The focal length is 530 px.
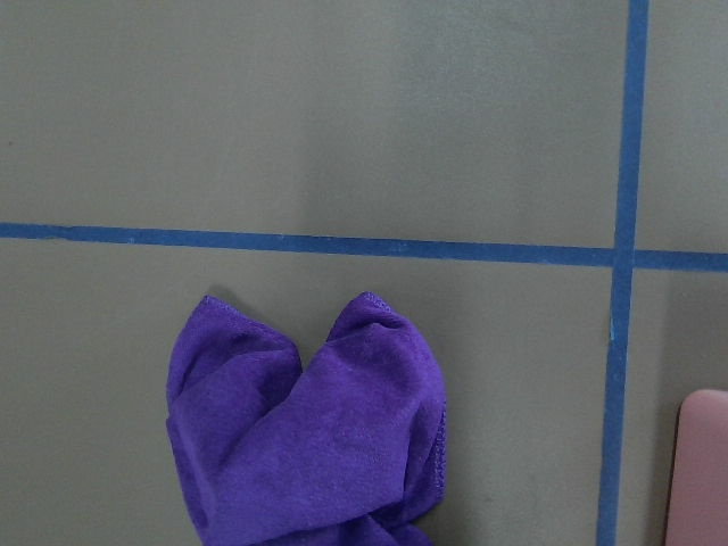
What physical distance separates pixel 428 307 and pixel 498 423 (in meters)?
0.08

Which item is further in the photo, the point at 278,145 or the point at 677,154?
the point at 278,145

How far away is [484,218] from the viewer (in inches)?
11.63

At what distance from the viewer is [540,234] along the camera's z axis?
0.951 ft

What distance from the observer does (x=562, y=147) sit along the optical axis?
287 mm

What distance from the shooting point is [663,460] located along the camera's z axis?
28.1cm

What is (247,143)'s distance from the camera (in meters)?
0.32

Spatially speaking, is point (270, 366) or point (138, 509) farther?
point (138, 509)

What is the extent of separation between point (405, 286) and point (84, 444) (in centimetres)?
23.4

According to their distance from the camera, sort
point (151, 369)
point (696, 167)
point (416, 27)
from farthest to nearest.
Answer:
point (151, 369) > point (416, 27) > point (696, 167)

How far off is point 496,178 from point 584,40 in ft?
0.28

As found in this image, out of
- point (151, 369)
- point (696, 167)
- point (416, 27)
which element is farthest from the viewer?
point (151, 369)

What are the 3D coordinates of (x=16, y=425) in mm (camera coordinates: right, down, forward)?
(-233, 104, 350)

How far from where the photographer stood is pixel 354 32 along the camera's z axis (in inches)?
12.08

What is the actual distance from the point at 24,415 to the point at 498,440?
0.31 meters

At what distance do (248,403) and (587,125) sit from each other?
23.2 centimetres

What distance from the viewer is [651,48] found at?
27.9cm

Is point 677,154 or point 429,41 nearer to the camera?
point 677,154

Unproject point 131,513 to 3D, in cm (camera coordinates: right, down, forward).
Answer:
(-15.0, 15.5, 33.6)

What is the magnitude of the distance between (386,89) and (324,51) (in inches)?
1.72

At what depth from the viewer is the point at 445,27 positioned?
0.30m

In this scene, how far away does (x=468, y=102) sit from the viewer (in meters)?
0.30

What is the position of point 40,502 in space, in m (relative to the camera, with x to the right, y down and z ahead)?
(-0.216, 0.154, 0.348)
